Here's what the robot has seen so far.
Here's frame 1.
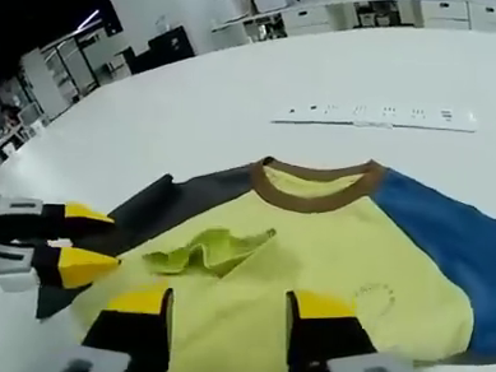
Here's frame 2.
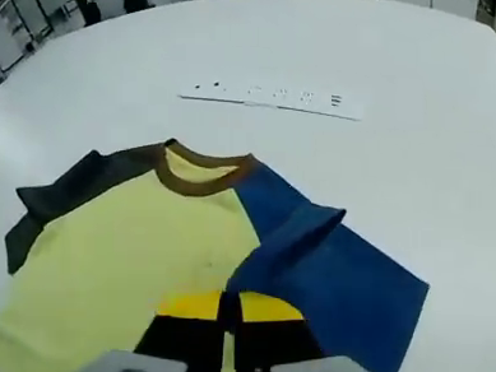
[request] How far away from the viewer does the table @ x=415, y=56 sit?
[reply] Roughly 405 millimeters from the viewpoint.
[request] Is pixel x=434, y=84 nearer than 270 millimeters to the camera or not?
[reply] no
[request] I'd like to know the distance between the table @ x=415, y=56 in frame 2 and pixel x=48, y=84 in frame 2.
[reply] It's about 1041 millimeters.
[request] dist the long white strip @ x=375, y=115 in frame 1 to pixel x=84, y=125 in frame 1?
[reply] About 929 millimeters apart.
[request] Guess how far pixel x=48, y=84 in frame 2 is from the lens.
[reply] 677 millimeters or so.
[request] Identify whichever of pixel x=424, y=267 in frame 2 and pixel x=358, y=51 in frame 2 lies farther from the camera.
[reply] It would be pixel x=358, y=51 in frame 2.
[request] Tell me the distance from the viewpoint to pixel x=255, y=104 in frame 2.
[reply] It's roughly 385 millimeters from the lens.
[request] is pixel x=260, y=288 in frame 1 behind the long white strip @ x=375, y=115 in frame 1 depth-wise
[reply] no
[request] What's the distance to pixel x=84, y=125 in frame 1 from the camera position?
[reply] Roughly 833 millimeters.
